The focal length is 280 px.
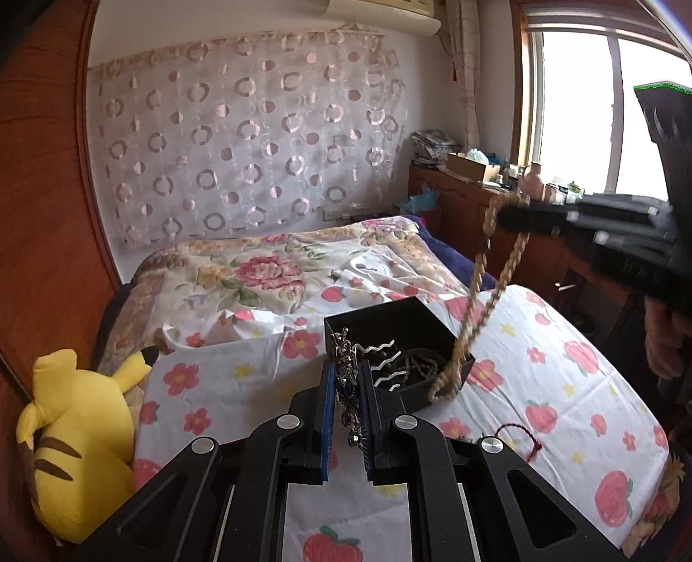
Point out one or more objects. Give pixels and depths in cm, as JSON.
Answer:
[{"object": "square black box", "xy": [395, 324], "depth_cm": 35.9}]

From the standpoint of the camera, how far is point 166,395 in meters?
0.272

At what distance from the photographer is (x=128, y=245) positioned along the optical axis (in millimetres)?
1619

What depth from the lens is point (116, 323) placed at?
69.4cm

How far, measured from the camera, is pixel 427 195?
1.854m

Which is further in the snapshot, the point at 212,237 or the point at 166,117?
the point at 212,237

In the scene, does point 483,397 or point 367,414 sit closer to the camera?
point 367,414

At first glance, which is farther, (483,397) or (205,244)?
(205,244)

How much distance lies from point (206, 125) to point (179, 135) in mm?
198

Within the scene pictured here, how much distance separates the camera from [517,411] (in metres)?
0.258

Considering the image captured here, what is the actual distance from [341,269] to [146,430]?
91.6 centimetres

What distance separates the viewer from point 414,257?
1.162m

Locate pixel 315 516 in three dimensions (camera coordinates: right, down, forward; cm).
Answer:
(-2.6, 20.1, 17.4)

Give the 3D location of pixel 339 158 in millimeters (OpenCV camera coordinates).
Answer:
(-47, -923, 1946)

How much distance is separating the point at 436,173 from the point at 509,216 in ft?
6.611

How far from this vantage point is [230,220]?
1.888 metres

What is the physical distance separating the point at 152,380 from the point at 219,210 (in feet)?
5.854

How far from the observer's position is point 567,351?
332mm
